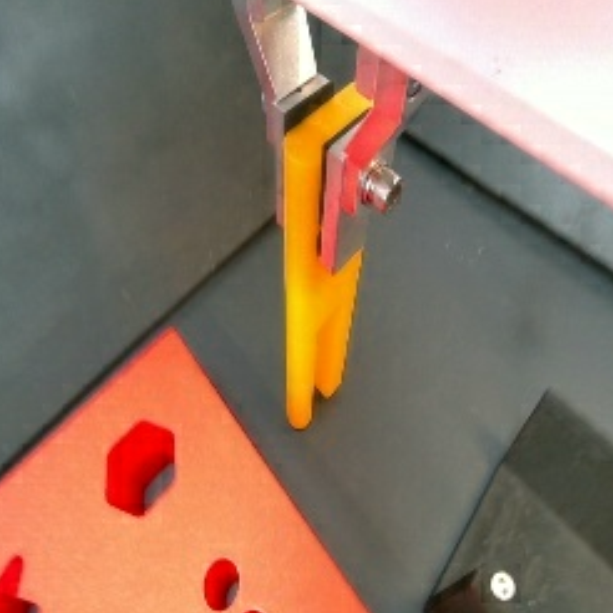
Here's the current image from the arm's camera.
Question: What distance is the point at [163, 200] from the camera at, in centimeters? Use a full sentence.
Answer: In this image, the depth of the point at [163, 200] is roughly 26.9 centimeters.

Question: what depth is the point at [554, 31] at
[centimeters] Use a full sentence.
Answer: The camera sees the point at [554, 31] at a depth of 6.3 centimeters.

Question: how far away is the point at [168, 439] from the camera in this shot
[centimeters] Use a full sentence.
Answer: The estimated depth of the point at [168, 439] from the camera is 20.6 centimeters.

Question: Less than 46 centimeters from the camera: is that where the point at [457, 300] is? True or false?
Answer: True

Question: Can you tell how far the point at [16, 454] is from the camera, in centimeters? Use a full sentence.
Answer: The distance from the camera to the point at [16, 454] is 23.1 centimeters.

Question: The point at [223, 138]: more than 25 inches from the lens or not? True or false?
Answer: False

